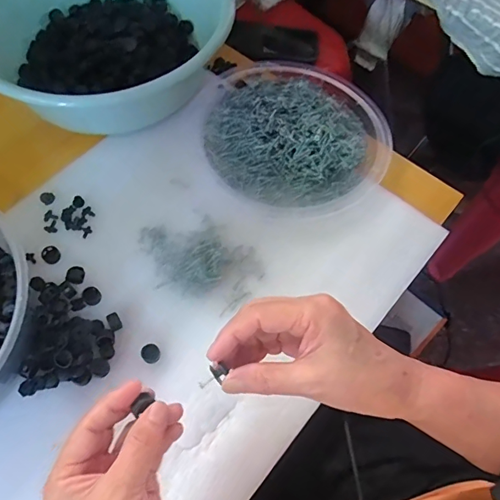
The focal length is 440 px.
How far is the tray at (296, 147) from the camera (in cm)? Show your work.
Opposite edges: (202, 137), (392, 137)
Actual size: about 22.6 cm
Size in the image = 392 - 202 = 190 px
Depth = focal length * actual size / size in the image = 440 * 22.6 / 190 = 52.3 cm
